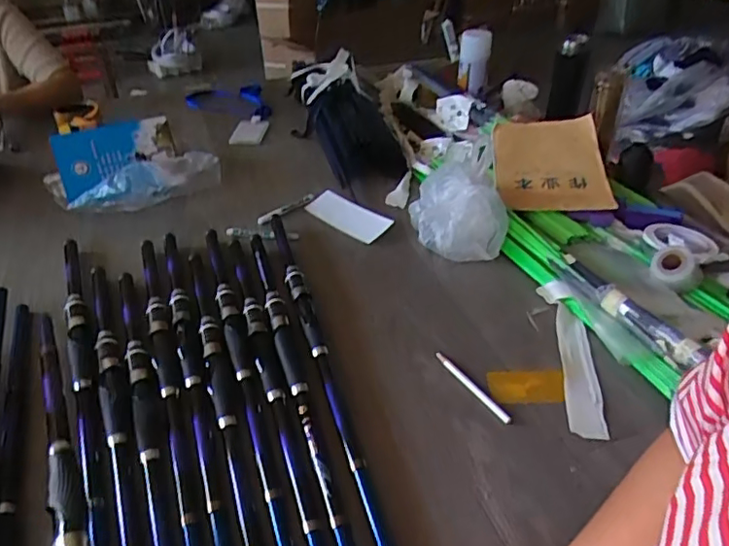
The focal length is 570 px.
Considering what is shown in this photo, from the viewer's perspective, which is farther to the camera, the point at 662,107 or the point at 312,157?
the point at 662,107

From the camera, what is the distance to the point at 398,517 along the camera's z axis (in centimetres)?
54.0

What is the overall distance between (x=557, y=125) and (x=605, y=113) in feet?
0.294

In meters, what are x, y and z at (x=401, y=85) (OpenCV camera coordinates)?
(0.098, -0.493, 1.504)

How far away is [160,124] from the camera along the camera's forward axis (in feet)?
3.659

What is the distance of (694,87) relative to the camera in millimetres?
2411

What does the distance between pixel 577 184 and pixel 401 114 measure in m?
0.539

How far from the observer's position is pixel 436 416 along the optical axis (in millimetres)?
653

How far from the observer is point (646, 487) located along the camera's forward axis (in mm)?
435

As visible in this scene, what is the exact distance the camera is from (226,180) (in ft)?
3.658

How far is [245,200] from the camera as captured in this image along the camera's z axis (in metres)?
1.135

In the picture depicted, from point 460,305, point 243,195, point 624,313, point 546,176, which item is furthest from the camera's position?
point 243,195

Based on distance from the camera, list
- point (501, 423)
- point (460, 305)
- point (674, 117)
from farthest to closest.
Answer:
1. point (674, 117)
2. point (460, 305)
3. point (501, 423)

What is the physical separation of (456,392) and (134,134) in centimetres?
80.6

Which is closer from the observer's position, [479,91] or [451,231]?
[451,231]

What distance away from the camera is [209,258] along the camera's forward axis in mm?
918

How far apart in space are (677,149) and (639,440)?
2.299 meters

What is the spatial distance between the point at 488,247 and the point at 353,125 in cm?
55.3

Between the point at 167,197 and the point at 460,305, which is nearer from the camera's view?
the point at 460,305

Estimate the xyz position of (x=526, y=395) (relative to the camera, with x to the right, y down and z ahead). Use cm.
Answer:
(19.1, 14.5, 67.5)

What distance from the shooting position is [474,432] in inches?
24.97

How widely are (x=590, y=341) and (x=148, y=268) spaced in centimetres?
63.5

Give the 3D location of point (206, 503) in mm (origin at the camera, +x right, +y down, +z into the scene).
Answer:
(-151, 220, 546)
